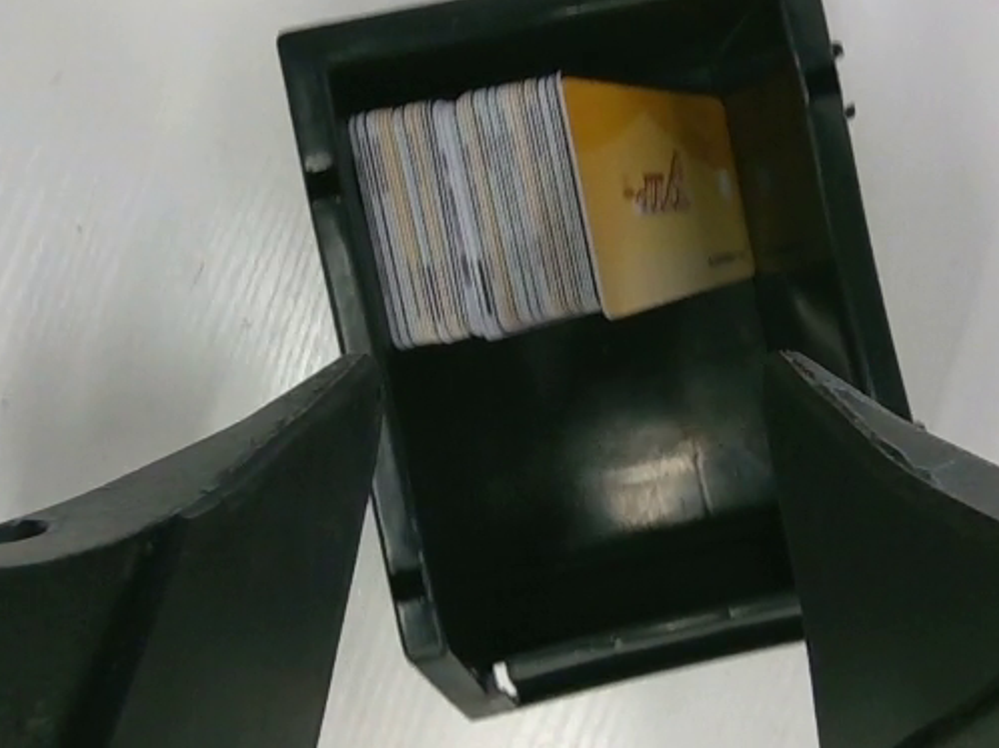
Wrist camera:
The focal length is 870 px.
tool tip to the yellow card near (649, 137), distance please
Approx. 0.084 m.

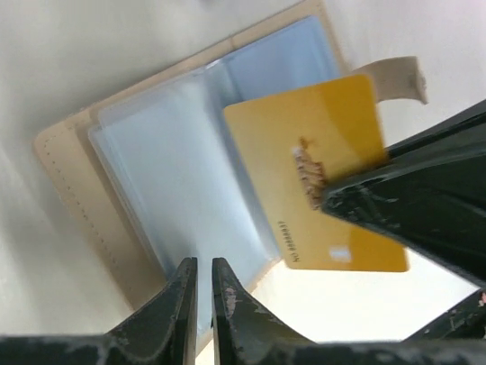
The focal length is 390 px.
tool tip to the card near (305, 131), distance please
Approx. 0.062 m.

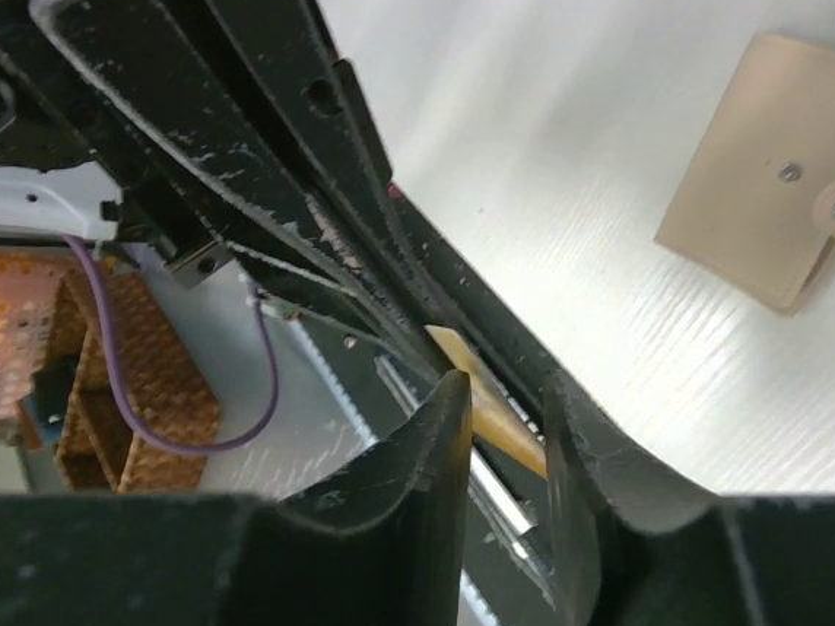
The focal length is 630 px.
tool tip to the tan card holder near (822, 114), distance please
Approx. 0.198 m.

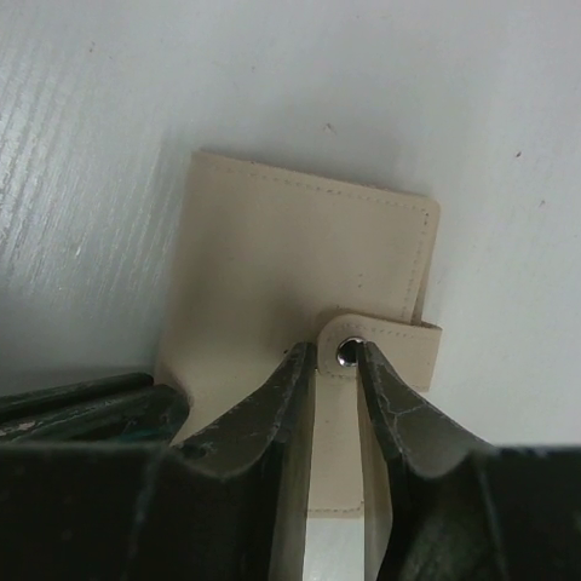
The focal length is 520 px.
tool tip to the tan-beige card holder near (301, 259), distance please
Approx. 0.028 m.

